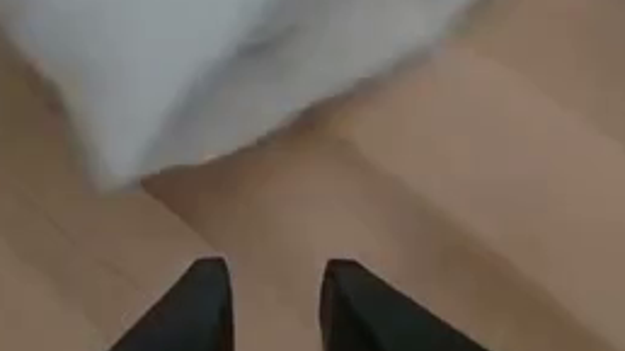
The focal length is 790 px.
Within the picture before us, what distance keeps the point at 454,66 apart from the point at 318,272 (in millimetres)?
71

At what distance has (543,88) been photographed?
225 millimetres

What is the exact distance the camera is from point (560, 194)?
0.222 m

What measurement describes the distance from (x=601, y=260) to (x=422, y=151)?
54mm

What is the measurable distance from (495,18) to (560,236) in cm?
6.3

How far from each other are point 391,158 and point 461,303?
45 mm

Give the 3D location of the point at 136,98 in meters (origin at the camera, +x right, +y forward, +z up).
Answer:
(-0.048, 0.209, 0.021)

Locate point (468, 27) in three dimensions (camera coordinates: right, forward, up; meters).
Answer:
(0.044, 0.231, 0.042)

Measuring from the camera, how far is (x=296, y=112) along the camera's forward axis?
23.1cm

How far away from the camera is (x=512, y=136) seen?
0.226m

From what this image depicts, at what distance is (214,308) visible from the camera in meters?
0.085

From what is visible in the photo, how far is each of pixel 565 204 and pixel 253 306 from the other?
0.301ft

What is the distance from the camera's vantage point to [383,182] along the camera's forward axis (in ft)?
0.759

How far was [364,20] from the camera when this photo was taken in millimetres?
229

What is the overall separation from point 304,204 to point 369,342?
0.155 m

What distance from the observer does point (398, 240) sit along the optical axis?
22.9 cm

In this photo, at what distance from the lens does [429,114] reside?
0.757 ft

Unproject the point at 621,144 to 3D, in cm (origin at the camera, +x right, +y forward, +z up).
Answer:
(8.0, 22.0, 0.9)
